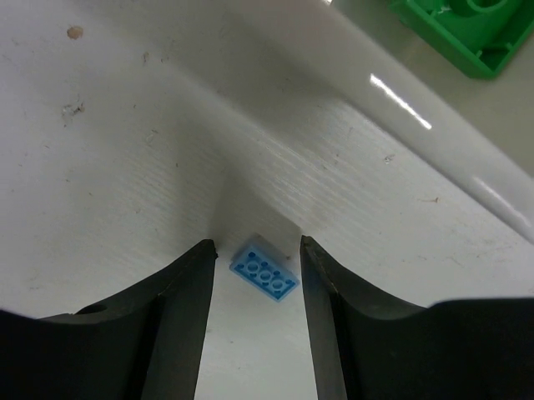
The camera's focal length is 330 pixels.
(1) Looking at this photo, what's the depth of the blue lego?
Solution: 6.1 in
